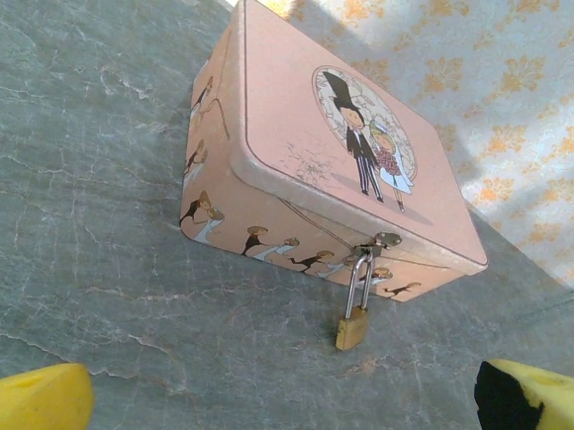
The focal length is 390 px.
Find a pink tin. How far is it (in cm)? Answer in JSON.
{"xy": [331, 168], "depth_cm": 24.5}
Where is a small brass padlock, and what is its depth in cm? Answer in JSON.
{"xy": [352, 327], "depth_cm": 28.5}
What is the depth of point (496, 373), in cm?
8.5
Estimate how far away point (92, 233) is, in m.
0.222
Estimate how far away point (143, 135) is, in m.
0.279
